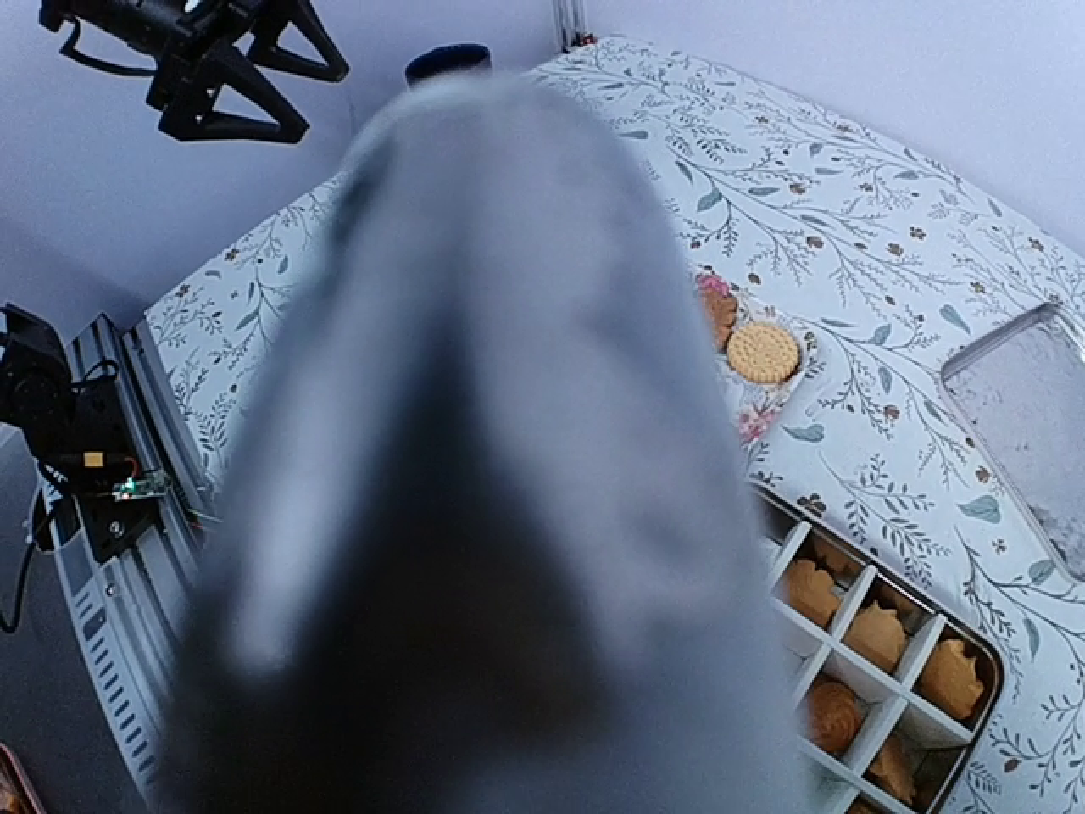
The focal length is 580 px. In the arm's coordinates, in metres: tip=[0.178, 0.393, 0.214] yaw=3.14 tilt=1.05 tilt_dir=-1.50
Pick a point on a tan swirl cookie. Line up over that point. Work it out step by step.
Tan swirl cookie: pixel (763, 351)
Going straight down, the gripper lands at: (606, 734)
Error right in the picture ≈ 0.119 m
Error up in the picture ≈ 0.218 m
Picture right, in the arm's axes = (cos(yaw), sin(yaw)) = (cos(3.14), sin(3.14)) = (-1.000, 0.002)
Picture up, in the arm's axes = (-sin(yaw), cos(yaw)) = (-0.002, -1.000)
Move = error right * picture right + error up * picture up = 0.119 * (-1.000, 0.002) + 0.218 * (-0.002, -1.000) = (-0.119, -0.218) m
New position = tip + move = (0.178, 0.393) + (-0.119, -0.218) = (0.059, 0.175) m
Length of the move = sqrt((-0.119)^2 + (-0.218)^2) = 0.248 m
Lined up to begin with (within 0.02 m)? 0.248 >= 0.02, so no
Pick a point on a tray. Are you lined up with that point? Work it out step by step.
Tray: pixel (1014, 385)
Going straight down, the gripper lands at: (606, 734)
Error right in the picture ≈ 0.317 m
Error up in the picture ≈ 0.179 m
Picture right, in the arm's axes = (cos(yaw), sin(yaw)) = (cos(3.14), sin(3.14)) = (-1.000, 0.002)
Picture up, in the arm's axes = (-sin(yaw), cos(yaw)) = (-0.002, -1.000)
Move = error right * picture right + error up * picture up = 0.317 * (-1.000, 0.002) + 0.179 * (-0.002, -1.000) = (-0.317, -0.178) m
New position = tip + move = (0.178, 0.393) + (-0.317, -0.178) = (-0.139, 0.215) m
Length of the move = sqrt((-0.317)^2 + (-0.178)^2) = 0.364 m
Lined up (within 0.02 m)? 0.364 >= 0.02, so no
